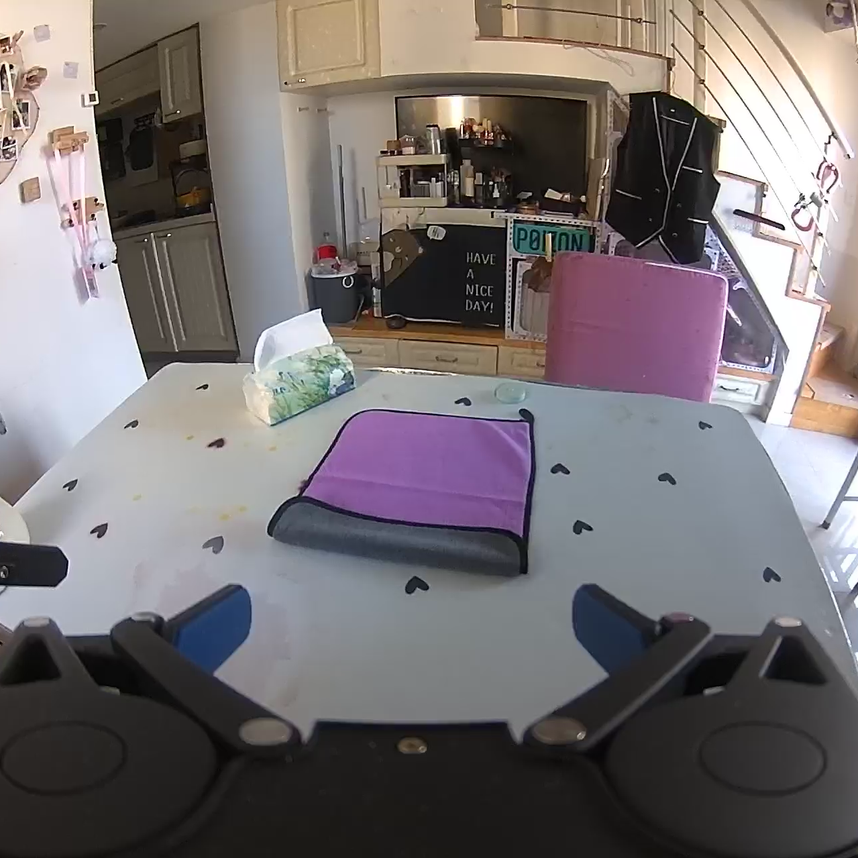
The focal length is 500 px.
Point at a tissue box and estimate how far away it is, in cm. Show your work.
Location: (310, 376)
Endpoints: (246, 405), (349, 359)
Size in pixels = sqrt((349 - 246)^2 + (405 - 359)^2) = 113 px
Real size ≈ 19.2 cm
Distance = focal length * real size / size in pixels = 500 * 19.2 / 113 = 85.0 cm
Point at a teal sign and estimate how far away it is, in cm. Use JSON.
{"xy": [530, 237], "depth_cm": 196.8}
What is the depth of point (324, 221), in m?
2.45
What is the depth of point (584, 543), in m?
0.56
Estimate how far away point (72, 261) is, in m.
1.07
